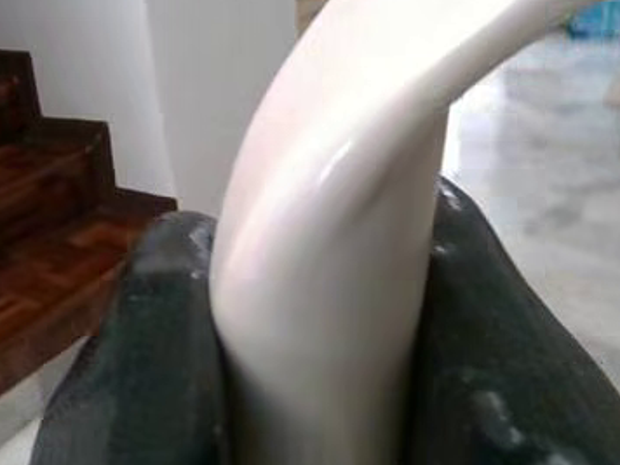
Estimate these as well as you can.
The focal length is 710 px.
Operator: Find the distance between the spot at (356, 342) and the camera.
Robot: 2.5 inches
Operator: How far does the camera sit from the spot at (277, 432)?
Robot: 2.7 inches
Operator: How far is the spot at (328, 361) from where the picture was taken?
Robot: 2.5 inches
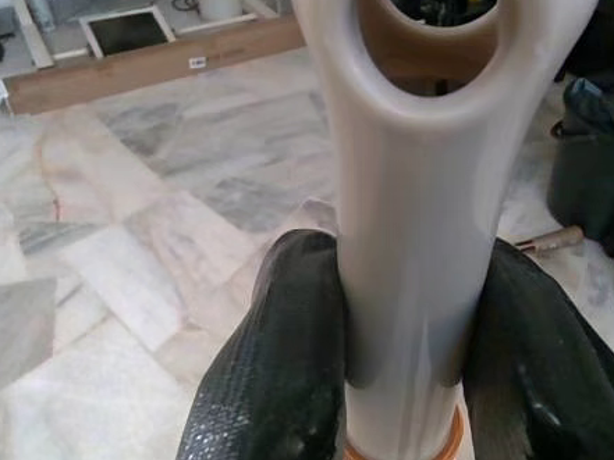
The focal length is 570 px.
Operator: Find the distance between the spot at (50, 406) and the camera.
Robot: 36.9 inches
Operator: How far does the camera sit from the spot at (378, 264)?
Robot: 2.8 inches
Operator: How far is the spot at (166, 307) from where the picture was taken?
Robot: 42.0 inches
